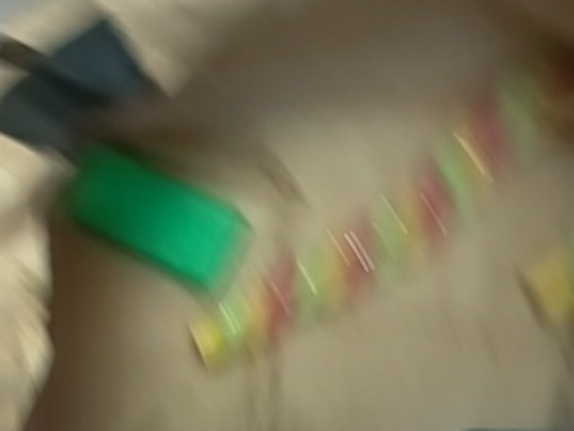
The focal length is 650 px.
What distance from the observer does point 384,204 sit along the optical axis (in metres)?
0.245

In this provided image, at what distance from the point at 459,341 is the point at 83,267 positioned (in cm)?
13.9

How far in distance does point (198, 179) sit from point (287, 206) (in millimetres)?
34

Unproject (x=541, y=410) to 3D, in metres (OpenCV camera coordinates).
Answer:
(0.089, 0.068, 0.237)

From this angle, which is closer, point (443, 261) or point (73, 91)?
point (73, 91)

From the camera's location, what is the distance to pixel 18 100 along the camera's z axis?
0.437ft

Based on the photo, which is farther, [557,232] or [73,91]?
[557,232]

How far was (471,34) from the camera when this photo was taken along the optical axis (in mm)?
231

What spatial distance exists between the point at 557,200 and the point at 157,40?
16.4 cm

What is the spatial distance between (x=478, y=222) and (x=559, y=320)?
0.043m

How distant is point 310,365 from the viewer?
23.6cm

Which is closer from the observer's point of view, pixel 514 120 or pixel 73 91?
pixel 73 91

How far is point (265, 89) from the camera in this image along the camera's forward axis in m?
0.244

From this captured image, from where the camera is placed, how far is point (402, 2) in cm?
21.7

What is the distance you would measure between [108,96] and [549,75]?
16.3 cm

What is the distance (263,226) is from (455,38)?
9.0 cm

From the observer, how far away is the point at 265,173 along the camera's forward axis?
24.5 centimetres

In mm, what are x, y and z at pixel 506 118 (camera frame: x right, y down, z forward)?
(76, -33, 243)

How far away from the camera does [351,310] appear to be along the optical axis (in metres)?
0.240

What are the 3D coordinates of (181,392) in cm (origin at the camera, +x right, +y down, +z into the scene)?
(-3.7, 6.5, 23.2)

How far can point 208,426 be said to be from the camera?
230 millimetres
